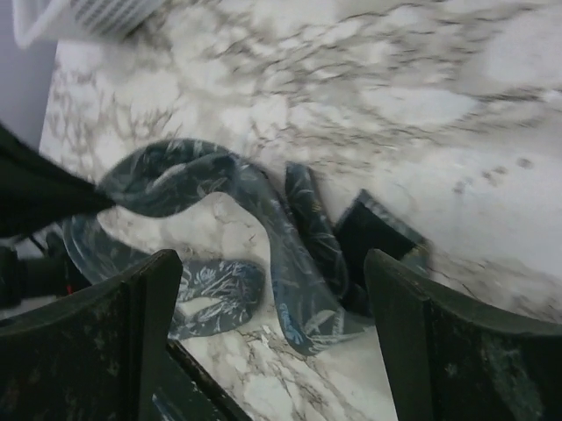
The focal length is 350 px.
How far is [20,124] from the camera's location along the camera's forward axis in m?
0.654

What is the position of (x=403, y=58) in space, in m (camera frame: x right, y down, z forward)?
(0.081, -0.105, 0.231)

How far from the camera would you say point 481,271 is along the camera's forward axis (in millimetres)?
200

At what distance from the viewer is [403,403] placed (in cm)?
10.1

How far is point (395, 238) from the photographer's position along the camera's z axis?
0.748ft

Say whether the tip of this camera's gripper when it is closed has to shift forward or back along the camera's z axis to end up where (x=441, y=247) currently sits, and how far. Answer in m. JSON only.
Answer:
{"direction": "forward", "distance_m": 0.065}

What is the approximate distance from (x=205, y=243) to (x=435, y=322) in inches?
11.58

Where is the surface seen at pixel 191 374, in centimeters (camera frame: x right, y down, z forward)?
(-9.8, 17.2, 36.5)

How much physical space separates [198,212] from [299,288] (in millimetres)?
169

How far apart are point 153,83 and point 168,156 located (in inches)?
7.45

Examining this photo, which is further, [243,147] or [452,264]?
[243,147]

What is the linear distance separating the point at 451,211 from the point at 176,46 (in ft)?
1.122

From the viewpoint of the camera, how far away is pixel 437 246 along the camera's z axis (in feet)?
0.706

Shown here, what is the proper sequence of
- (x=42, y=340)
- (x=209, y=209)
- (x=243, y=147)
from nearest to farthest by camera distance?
1. (x=42, y=340)
2. (x=243, y=147)
3. (x=209, y=209)

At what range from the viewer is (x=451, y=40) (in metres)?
0.213

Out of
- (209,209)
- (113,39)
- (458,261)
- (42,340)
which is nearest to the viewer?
(42,340)

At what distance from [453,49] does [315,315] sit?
187 mm

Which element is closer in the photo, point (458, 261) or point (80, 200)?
point (458, 261)

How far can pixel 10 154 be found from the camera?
20.6 cm

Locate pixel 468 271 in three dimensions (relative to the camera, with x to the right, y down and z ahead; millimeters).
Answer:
(110, 35, 204)

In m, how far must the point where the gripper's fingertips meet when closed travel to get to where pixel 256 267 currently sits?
0.161

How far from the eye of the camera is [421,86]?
0.224 m

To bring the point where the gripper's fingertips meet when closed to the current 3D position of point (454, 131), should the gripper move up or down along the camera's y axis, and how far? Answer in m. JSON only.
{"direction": "up", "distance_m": 0.070}

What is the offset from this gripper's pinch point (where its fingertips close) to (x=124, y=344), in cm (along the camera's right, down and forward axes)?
(-3.9, 1.8, -5.2)

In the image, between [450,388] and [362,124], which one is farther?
[362,124]

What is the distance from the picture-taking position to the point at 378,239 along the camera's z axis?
234 mm

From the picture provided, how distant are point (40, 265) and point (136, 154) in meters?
0.347
